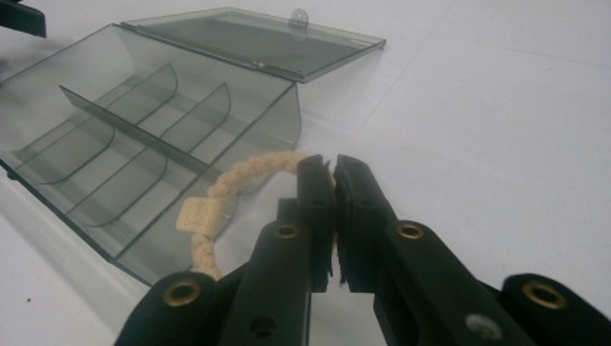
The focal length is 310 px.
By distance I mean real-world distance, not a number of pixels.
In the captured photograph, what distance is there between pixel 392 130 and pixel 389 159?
0.081 feet

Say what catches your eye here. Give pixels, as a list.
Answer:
- small cream braided-cord ring (238, 185)

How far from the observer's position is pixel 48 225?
182 mm

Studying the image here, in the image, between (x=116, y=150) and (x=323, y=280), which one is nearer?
(x=323, y=280)

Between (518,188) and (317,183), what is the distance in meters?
0.135

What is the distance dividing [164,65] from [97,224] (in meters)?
0.133

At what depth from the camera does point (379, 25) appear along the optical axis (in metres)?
0.287

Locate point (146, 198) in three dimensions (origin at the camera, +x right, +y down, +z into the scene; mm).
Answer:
(-94, 15, 186)

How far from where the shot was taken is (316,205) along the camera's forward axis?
8.1cm

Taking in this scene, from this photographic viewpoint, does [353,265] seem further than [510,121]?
No

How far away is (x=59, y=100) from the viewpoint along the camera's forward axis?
0.244 meters

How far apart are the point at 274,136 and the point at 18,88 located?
0.190 m

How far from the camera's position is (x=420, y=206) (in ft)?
0.541

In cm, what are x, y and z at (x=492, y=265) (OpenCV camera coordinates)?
(8.6, 4.3, 14.3)

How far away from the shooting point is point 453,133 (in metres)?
0.195

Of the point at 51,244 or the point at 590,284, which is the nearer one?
the point at 590,284

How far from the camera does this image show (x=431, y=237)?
0.069m

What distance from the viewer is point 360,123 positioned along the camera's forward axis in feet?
0.684
